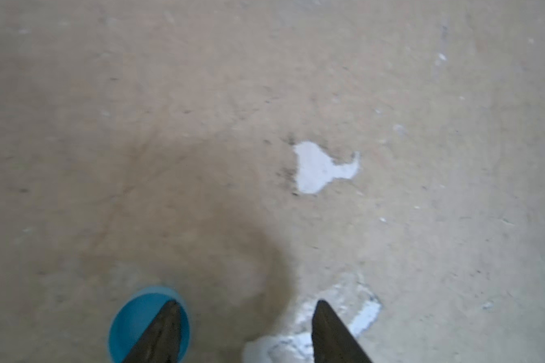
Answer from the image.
I need to line up with the small round blue plastic cap at (140, 309). How far sideways? Round it. Use a full sentence. Laterally, the small round blue plastic cap at (140, 309) lies away from the gripper tips by 4 centimeters to the left.
Compute the depth of the small round blue plastic cap at (140, 309) in camera coordinates. Round it. Use a full sentence. The camera sees the small round blue plastic cap at (140, 309) at a depth of 10 centimeters.
